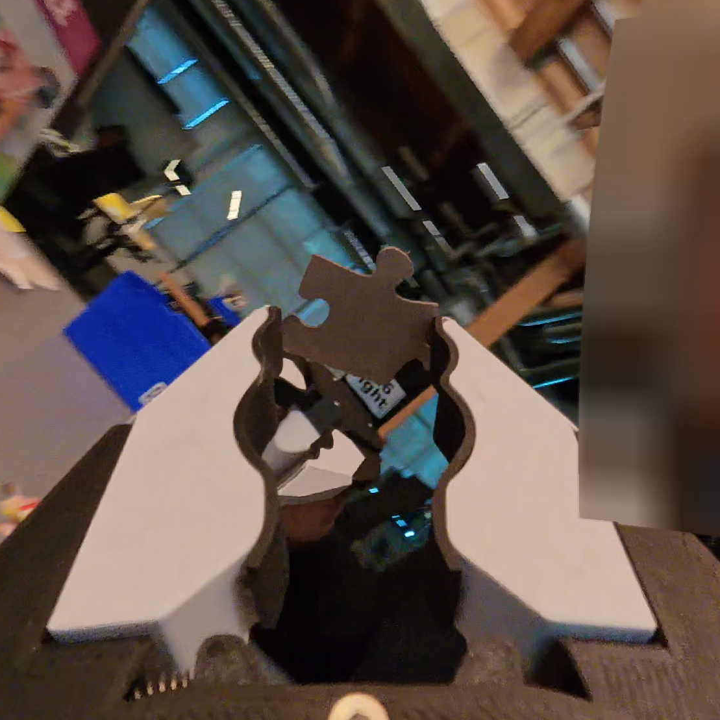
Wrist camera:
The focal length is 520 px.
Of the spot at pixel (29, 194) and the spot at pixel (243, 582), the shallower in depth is the spot at pixel (243, 582).
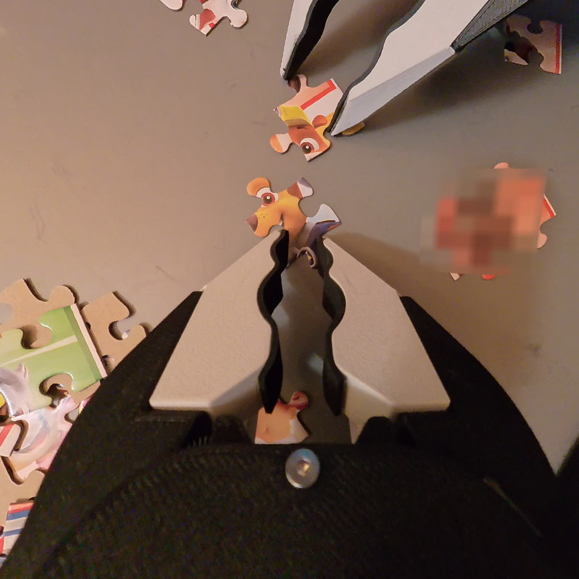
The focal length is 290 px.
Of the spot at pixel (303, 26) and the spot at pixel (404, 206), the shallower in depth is the spot at pixel (303, 26).
